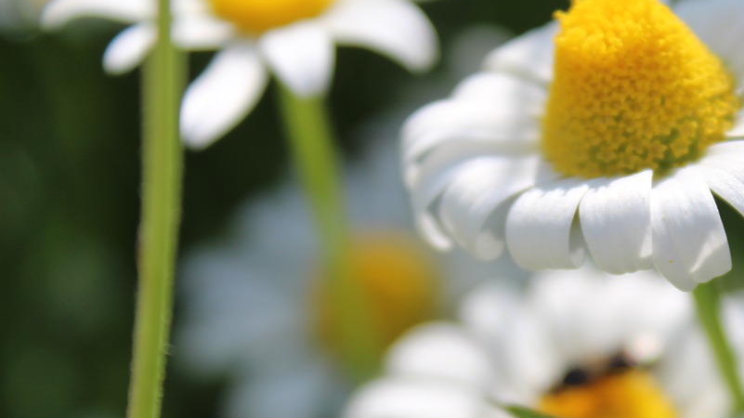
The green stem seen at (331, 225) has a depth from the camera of 29.8 centimetres.
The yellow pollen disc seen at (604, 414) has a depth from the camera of 27.6 centimetres.
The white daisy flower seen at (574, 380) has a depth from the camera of 28.1 centimetres.
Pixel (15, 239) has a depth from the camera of 37.5 centimetres.
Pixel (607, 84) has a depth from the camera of 22.5 centimetres.
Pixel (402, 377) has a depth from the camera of 29.3 centimetres.
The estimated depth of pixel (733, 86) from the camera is 23.2 centimetres.
